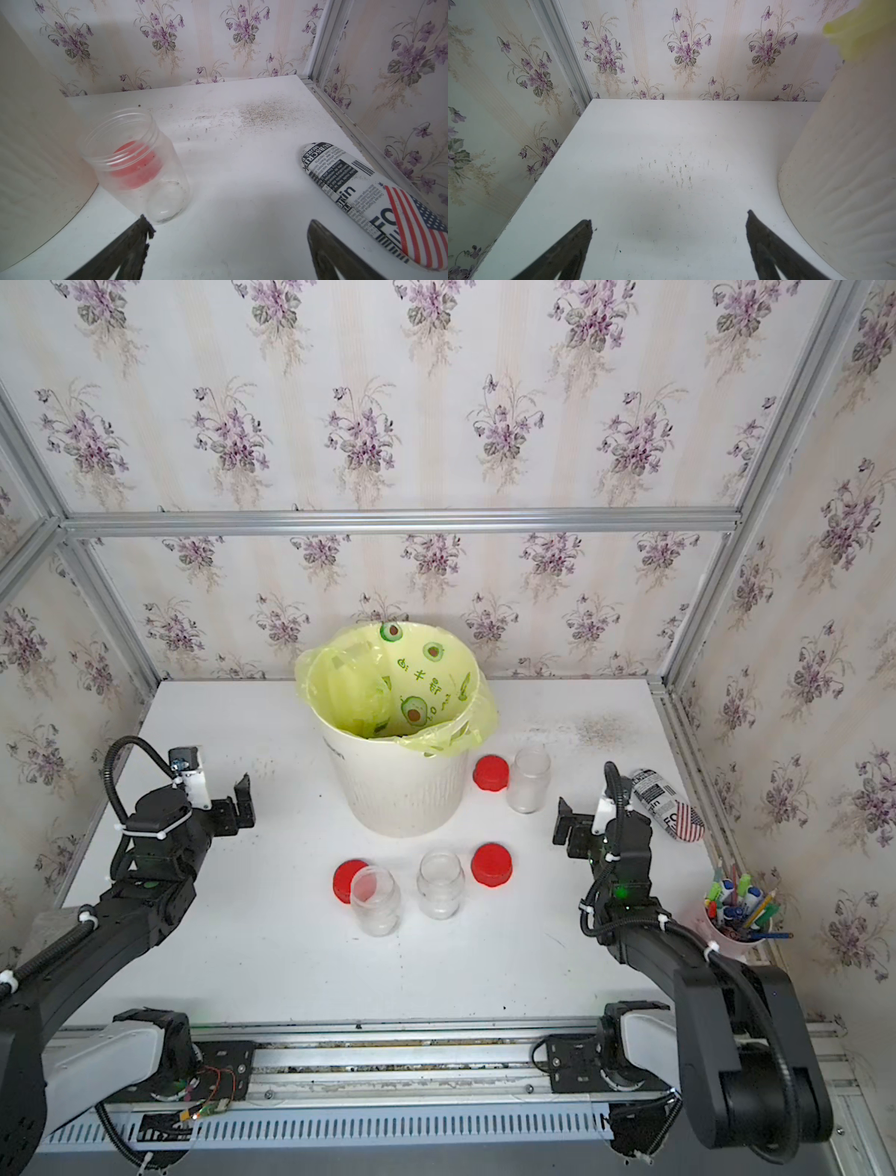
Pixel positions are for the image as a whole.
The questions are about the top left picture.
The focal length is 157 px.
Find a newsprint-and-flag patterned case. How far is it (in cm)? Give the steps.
Position in the image: (364, 188)
Edge pixels: (359, 226), (395, 184)
Apparent size = sqrt((395 - 359)**2 + (226 - 184)**2) = 55 px
Real size ~ 6.1 cm
Distance from the camera = focal length * real size / apparent size = 157 * 6.1 / 55 = 17.4 cm
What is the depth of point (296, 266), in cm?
16.8
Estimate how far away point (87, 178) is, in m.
0.231
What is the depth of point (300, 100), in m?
0.376
